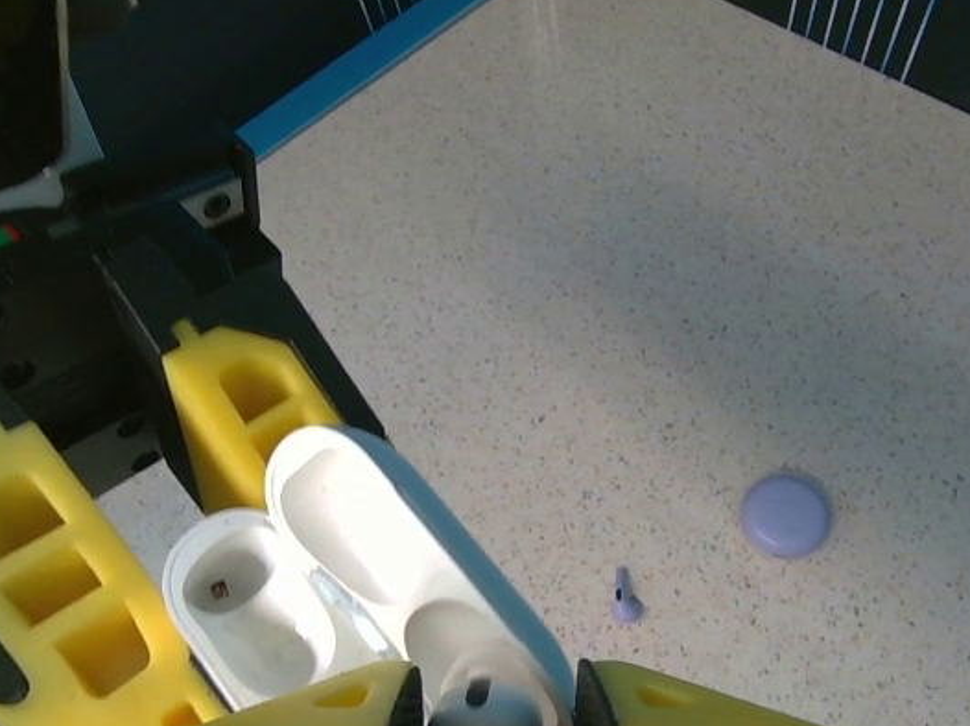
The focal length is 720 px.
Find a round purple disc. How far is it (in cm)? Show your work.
Location: (786, 507)
Opposite edges: (742, 516), (830, 516)
Apparent size = 830 - 742 = 88 px
Real size ≈ 4.9 cm
Distance = focal length × real size / apparent size = 720 × 4.9 / 88 = 40.1 cm
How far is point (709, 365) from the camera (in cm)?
49.0
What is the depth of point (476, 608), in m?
0.096
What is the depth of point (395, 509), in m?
0.101
